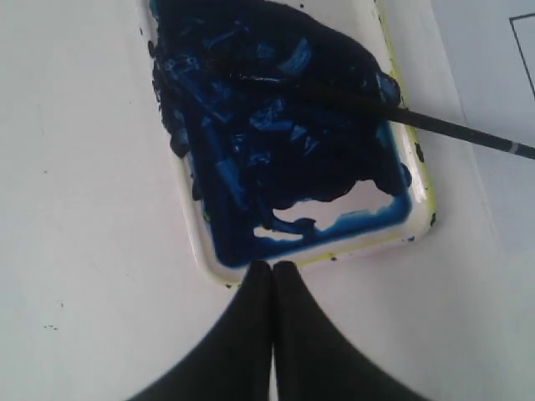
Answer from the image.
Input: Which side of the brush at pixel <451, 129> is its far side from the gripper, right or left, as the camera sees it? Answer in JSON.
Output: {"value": "right"}
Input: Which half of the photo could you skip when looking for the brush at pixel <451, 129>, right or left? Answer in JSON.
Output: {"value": "left"}
